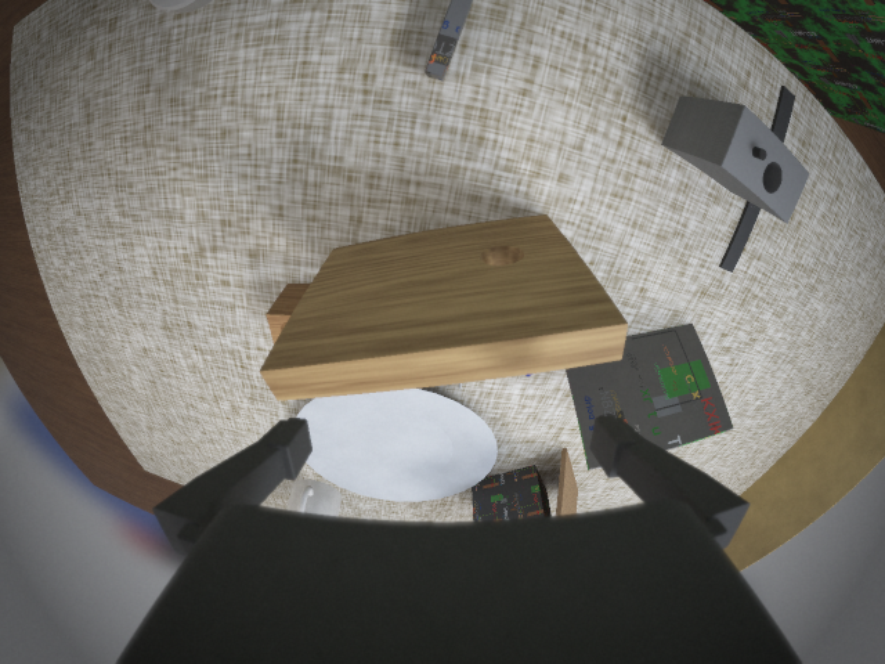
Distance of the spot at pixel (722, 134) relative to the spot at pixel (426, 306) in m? 0.220
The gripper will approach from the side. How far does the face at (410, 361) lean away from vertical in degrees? 89
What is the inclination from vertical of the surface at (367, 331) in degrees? 0
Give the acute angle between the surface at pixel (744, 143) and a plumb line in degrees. 90
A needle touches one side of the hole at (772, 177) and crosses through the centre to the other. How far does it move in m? 0.023
